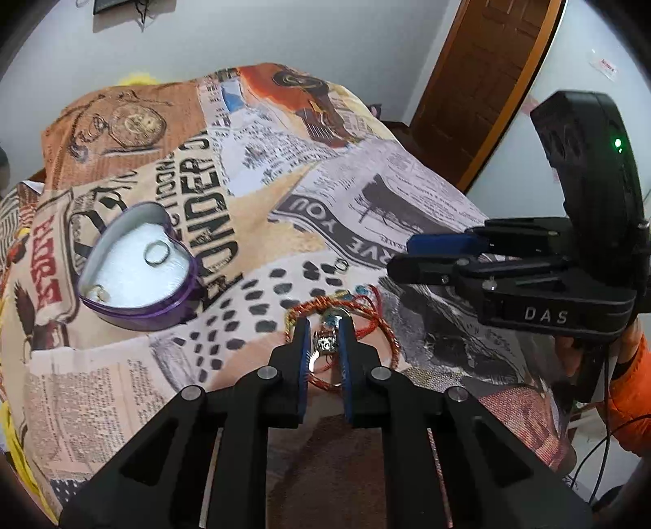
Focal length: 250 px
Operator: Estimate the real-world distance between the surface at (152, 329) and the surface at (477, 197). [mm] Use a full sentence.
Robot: The 3D distance between the surface at (152, 329) and the surface at (477, 197) comes to 1375 mm.
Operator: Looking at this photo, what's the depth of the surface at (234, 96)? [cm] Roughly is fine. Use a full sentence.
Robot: The surface at (234, 96) appears at a camera distance of 51 cm.
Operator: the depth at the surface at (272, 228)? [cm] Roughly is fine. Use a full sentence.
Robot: The surface at (272, 228) appears at a camera distance of 18 cm.
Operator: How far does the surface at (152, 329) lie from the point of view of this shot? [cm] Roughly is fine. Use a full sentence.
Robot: In camera coordinates, the surface at (152, 329) has a depth of 14 cm.
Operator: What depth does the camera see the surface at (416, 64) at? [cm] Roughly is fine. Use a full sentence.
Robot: In camera coordinates, the surface at (416, 64) has a depth of 146 cm.
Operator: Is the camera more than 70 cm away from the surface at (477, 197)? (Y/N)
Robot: Y
